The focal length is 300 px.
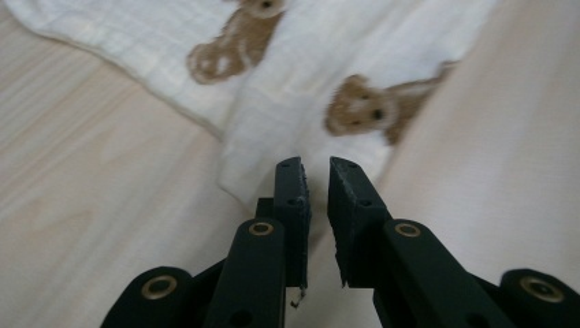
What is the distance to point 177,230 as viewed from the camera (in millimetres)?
122

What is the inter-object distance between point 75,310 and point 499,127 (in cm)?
19.4

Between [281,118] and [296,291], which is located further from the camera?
[281,118]

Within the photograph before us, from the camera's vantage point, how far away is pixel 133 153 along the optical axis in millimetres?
133

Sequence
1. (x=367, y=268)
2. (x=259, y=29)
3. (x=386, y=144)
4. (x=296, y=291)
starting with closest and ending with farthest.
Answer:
(x=367, y=268)
(x=296, y=291)
(x=386, y=144)
(x=259, y=29)

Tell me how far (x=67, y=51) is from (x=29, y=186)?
7.2 cm

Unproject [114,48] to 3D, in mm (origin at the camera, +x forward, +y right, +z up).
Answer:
(153, -91, 60)

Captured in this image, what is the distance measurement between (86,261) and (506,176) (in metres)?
0.179

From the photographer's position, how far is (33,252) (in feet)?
0.391

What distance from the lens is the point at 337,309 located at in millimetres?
112

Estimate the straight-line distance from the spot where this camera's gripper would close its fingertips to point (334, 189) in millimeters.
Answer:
20

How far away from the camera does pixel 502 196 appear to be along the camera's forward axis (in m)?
0.126

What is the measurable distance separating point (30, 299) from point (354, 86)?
161mm

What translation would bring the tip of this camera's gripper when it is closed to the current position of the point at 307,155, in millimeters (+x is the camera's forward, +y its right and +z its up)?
(19, -2, 11)

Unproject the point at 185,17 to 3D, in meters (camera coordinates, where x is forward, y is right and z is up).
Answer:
(0.159, -0.057, 0.080)

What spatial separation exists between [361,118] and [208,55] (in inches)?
3.27

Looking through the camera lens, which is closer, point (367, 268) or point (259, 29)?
point (367, 268)

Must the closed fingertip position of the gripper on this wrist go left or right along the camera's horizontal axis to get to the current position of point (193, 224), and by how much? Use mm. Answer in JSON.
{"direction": "left", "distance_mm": 49}

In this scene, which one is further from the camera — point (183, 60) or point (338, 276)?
point (183, 60)

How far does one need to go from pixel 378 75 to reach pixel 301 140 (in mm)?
51

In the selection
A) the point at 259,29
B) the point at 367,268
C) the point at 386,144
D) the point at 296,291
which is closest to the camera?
the point at 367,268

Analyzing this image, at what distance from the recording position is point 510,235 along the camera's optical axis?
0.395 feet

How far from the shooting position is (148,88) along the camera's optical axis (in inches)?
5.68

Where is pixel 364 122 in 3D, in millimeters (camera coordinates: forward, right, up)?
(137, 34, 19)

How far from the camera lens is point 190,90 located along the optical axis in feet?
0.471

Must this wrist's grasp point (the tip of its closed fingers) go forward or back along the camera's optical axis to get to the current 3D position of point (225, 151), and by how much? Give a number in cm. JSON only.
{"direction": "forward", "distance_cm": 2.0}

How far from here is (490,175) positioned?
0.129 m
